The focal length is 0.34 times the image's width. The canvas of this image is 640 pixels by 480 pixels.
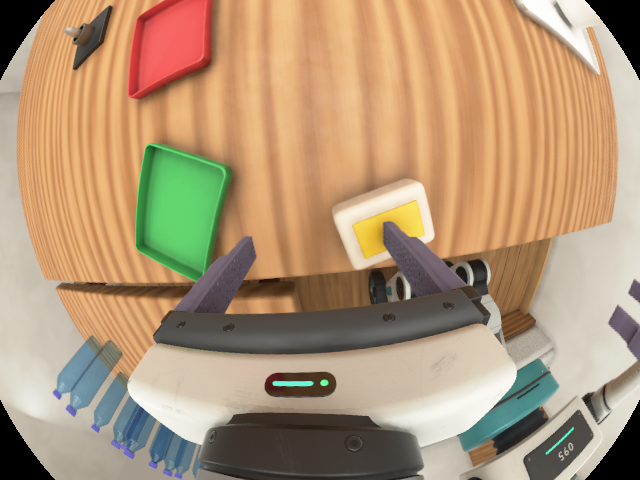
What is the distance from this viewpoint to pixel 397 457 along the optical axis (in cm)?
2.6

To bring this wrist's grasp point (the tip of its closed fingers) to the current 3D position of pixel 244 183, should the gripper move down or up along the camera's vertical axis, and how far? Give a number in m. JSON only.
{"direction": "up", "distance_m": 0.066}

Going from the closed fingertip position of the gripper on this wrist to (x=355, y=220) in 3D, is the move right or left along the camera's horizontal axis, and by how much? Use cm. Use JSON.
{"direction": "right", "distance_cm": 3.6}

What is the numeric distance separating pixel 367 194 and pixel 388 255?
69 millimetres

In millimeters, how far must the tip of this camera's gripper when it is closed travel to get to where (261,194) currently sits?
90

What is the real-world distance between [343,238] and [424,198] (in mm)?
93

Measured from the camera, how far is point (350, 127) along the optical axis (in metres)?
0.213

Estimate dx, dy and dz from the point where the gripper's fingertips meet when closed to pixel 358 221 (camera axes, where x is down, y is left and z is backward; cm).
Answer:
(-1.8, -3.9, 0.3)

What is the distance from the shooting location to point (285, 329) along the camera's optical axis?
2.74 inches

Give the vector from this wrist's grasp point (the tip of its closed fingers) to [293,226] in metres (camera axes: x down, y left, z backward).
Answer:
(-0.016, 0.029, -0.047)

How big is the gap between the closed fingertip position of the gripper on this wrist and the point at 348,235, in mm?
31

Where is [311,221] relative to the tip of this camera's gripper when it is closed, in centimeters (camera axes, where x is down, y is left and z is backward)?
(-2.2, 0.8, -4.4)

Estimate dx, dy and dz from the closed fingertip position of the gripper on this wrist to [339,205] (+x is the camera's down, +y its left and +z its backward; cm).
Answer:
(-3.7, -2.3, -1.9)

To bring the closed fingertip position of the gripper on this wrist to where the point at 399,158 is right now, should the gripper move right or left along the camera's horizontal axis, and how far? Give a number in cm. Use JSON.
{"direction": "right", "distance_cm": 9.4}

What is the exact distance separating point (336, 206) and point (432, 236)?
0.363 feet

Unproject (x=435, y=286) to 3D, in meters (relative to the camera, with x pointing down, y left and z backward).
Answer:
(0.024, -0.060, -0.100)

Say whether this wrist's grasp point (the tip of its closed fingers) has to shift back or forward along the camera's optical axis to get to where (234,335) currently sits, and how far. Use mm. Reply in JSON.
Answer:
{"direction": "back", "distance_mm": 141}

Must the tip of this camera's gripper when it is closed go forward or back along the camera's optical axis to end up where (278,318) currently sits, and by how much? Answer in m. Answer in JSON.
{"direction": "back", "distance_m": 0.133}

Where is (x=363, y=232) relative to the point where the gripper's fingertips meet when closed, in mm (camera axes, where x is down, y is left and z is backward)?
(-7, -44, 3)

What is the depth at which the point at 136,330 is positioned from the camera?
0.346 m
